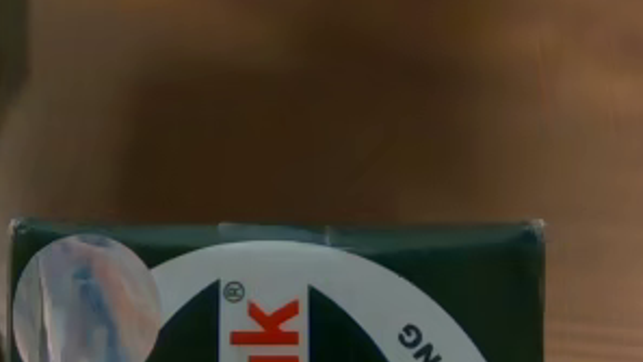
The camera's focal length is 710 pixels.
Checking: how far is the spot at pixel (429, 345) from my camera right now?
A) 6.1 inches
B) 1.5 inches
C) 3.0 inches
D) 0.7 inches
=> C)
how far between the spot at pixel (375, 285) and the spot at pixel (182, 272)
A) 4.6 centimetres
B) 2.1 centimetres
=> B)
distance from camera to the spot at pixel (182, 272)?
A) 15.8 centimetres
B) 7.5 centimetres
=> B)
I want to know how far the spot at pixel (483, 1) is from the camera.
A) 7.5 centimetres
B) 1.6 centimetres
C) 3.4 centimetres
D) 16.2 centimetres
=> D)
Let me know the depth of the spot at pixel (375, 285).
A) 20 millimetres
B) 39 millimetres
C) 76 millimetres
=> C)
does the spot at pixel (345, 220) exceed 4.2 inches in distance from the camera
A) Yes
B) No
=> A)
